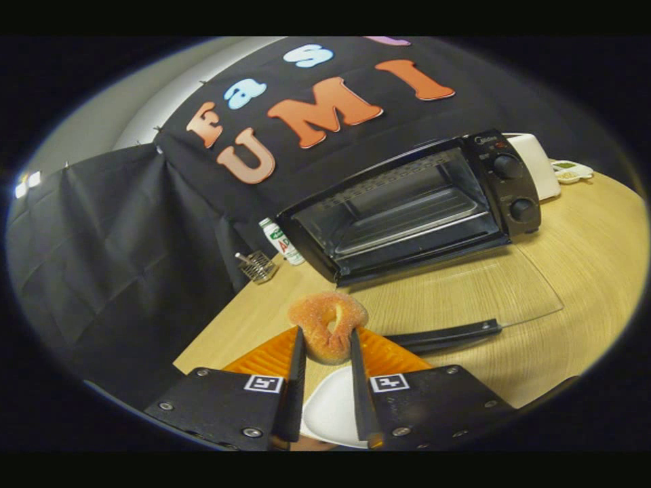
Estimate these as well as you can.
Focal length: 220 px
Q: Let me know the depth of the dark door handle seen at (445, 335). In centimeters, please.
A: Its depth is about 15.8 cm.
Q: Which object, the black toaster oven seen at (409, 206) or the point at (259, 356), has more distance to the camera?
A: That would be the black toaster oven seen at (409, 206).
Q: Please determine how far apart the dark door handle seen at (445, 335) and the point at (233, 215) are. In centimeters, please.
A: Close to 122.8 cm.
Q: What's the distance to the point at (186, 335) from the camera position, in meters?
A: It's 0.813 m away.
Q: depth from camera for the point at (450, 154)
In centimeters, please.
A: 20.1 cm.
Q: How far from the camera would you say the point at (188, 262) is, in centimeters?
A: Approximately 97.1 cm.
